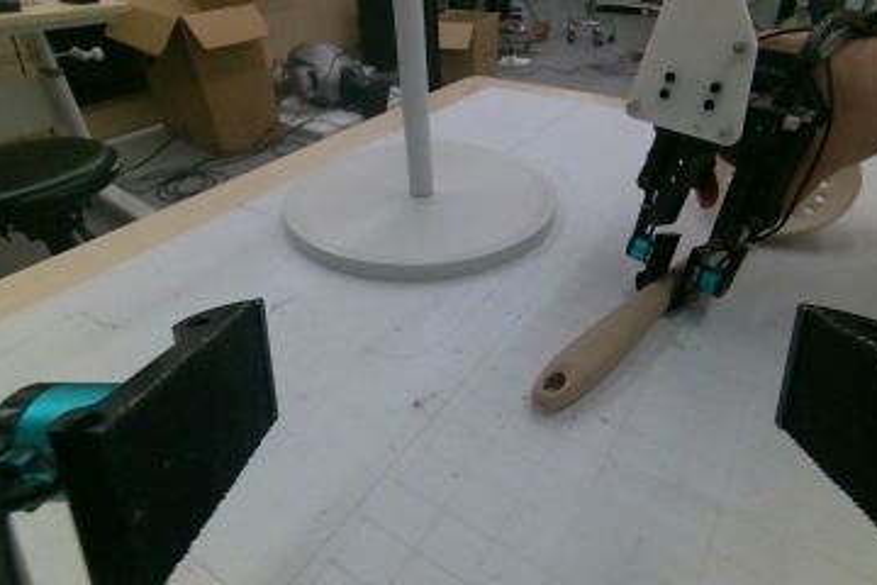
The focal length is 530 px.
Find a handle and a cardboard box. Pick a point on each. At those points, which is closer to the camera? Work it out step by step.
Handle: at (593, 354), depth ≈ 26.2 cm
Cardboard box: at (200, 35), depth ≈ 183.6 cm
Depths: 26.2 < 183.6
Closer: handle
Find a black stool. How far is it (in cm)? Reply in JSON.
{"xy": [30, 181], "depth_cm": 94.2}
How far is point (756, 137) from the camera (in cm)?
25.3
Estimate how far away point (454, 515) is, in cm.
21.2
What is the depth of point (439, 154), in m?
0.488
